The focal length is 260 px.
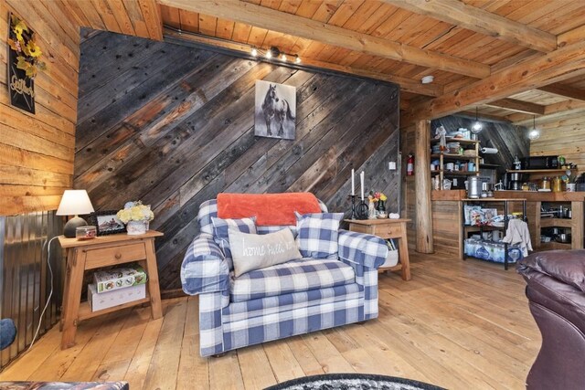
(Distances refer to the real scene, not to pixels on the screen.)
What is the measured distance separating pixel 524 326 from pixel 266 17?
9.80 feet

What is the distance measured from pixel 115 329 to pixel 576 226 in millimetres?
5276

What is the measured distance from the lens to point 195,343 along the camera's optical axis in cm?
165

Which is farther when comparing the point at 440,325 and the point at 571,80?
the point at 571,80

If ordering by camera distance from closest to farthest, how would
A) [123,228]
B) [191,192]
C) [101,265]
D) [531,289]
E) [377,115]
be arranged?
[531,289] → [101,265] → [123,228] → [191,192] → [377,115]

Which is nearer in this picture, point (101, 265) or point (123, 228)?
point (101, 265)

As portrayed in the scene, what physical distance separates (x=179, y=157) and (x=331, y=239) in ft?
5.12

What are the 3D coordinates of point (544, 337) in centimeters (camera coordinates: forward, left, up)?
(96, -93, -53)

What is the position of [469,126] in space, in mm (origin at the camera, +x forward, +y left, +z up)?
(5125, -3480, 1349)

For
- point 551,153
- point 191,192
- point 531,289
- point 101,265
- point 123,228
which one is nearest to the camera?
point 531,289

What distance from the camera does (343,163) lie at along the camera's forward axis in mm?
3051

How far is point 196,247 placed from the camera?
1.56 meters

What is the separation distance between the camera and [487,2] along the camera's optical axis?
80.7 inches

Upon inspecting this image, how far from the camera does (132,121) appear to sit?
7.47ft

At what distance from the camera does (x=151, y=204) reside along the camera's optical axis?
2.33 meters

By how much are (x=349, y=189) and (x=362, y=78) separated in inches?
54.3

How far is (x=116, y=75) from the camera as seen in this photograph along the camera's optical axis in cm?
223

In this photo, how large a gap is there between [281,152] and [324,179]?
578mm

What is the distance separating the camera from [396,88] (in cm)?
340

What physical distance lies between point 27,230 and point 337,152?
2.67m

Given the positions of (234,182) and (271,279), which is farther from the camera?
(234,182)

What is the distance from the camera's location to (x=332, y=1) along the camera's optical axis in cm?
204

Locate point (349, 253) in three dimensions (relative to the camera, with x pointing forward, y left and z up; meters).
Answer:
(1.89, -0.41, -0.42)
